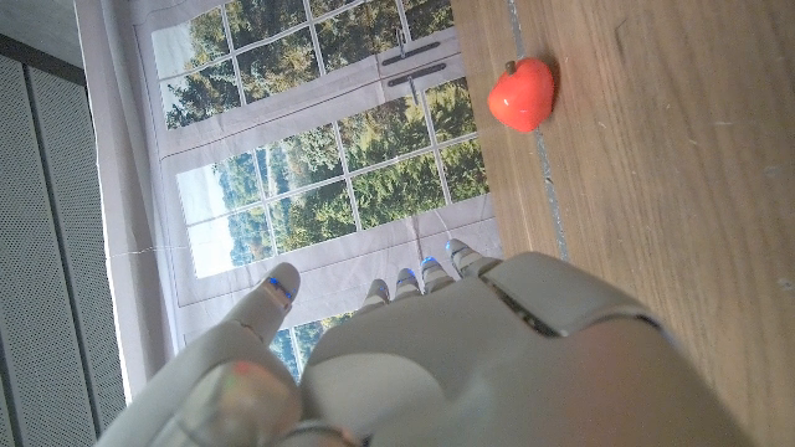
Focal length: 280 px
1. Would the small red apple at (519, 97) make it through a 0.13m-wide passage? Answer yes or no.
yes
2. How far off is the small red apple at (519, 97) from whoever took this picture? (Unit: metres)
0.259m
